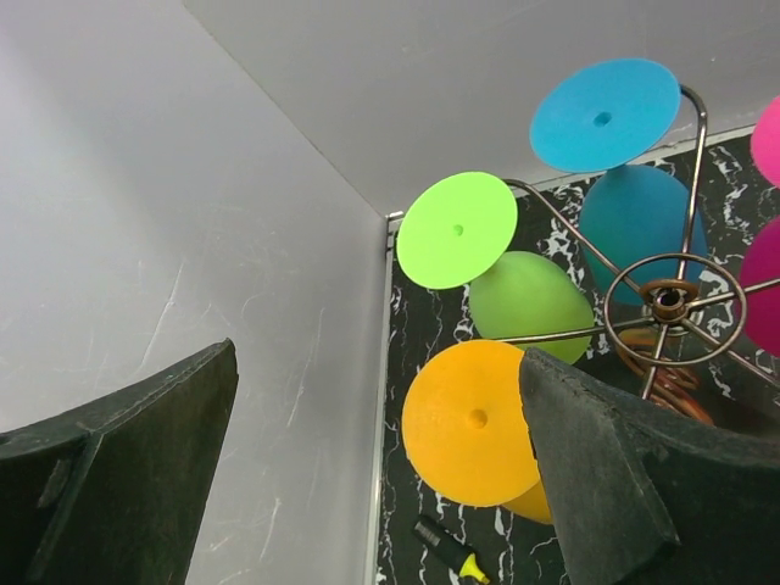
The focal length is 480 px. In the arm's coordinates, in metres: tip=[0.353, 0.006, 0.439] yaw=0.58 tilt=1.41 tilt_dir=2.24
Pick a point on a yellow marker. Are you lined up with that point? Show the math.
Yellow marker: pixel (456, 555)
Where the gripper would land, going straight down: (473, 424)
Gap right in the picture ~ -0.136 m
Gap up in the picture ~ -0.047 m
Picture right, in the arm's axes = (cos(yaw), sin(yaw)) = (cos(0.58), sin(0.58)) = (0.836, 0.548)
Picture up, in the arm's axes = (-sin(yaw), cos(yaw)) = (-0.548, 0.836)
Move = gap right * picture right + gap up * picture up = -0.136 * (0.836, 0.548) + (-0.047) * (-0.548, 0.836) = (-0.088, -0.114) m
Target = tip + move = (0.353, 0.006) + (-0.088, -0.114) = (0.265, -0.108) m
Length of the move = sqrt((-0.088)**2 + (-0.114)**2) = 0.144 m
Lined up (within 0.02 m)? 0.144 >= 0.02, so no
